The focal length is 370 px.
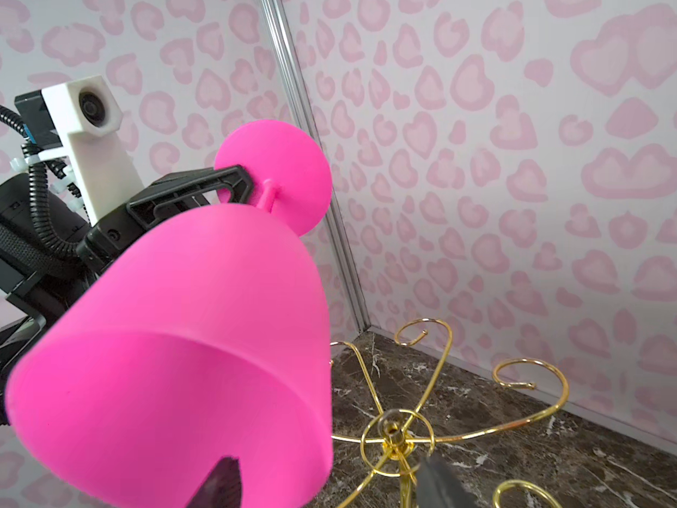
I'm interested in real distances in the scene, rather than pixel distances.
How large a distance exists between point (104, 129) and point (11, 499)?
2.400 ft

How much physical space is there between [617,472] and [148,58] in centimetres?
98.1

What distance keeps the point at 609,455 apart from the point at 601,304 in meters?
0.205

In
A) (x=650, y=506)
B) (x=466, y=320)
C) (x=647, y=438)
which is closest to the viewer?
(x=650, y=506)

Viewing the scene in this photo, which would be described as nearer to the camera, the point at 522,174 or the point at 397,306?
the point at 522,174

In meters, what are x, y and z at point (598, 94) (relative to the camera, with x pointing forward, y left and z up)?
(0.462, -0.315, 0.181)

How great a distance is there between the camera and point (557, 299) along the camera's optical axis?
1.966ft

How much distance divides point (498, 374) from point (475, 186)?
36.2 centimetres

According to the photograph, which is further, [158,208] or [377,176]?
[377,176]

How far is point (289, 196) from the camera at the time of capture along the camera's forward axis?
9.08 inches

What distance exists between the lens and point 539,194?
559mm

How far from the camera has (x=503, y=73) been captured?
1.748 feet

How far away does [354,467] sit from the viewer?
636mm

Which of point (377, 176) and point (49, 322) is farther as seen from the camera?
point (377, 176)

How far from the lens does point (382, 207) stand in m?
0.815

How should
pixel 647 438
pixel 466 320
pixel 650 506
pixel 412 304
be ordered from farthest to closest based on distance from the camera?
pixel 412 304 → pixel 466 320 → pixel 647 438 → pixel 650 506

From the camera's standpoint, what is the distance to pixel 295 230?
0.785 feet

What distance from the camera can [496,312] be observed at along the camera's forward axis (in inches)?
27.51

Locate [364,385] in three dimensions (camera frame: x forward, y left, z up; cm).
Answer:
(80.8, -5.6, -27.6)

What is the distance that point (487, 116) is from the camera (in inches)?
22.51

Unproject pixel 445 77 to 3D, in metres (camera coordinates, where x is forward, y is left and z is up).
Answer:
(0.597, -0.169, 0.261)

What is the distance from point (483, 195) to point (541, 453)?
0.391 m

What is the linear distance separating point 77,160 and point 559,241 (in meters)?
0.600
